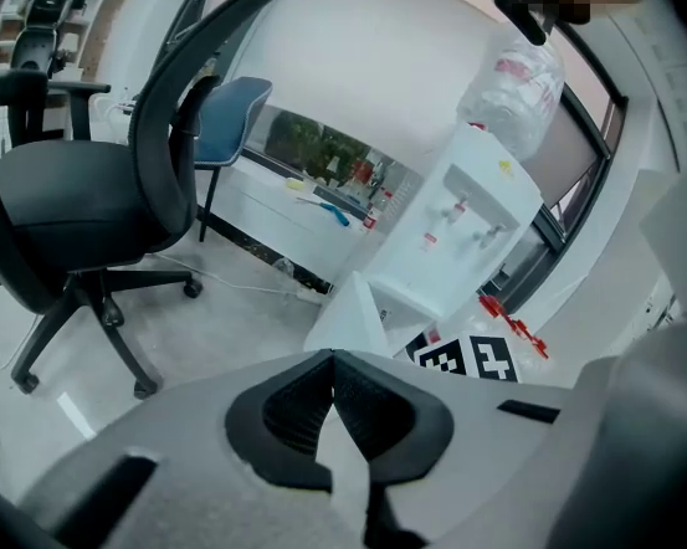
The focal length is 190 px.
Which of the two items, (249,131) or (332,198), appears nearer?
(249,131)

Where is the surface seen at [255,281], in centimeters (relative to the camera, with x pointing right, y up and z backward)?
(-40.7, -3.6, -81.6)

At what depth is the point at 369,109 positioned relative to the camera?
2.692 ft

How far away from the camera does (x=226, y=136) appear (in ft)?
1.917

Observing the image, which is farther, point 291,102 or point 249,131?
point 291,102

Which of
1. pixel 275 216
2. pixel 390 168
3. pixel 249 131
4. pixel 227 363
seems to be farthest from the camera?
pixel 390 168

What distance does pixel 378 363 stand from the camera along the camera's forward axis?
95 millimetres

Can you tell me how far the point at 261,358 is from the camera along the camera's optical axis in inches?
22.75

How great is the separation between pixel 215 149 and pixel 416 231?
0.897 m

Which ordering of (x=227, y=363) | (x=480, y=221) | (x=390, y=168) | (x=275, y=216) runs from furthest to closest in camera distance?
(x=390, y=168), (x=275, y=216), (x=227, y=363), (x=480, y=221)

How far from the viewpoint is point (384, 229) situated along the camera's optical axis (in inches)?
20.05

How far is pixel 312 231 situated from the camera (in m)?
0.832

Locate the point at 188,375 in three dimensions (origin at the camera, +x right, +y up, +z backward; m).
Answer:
(-0.430, -0.299, -0.404)

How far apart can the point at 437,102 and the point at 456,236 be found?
90.3cm

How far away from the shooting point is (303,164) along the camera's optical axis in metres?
1.046

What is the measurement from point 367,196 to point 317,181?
0.327 metres

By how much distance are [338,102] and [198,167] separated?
84.1 centimetres

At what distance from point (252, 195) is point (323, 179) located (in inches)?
18.92

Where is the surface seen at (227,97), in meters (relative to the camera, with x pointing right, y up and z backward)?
(-0.495, 0.766, -0.522)

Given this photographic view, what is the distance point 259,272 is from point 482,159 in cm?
93.5

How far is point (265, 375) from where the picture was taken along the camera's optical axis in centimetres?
7.6

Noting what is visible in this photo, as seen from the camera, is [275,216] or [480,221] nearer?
[480,221]

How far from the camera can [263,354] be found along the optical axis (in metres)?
0.592
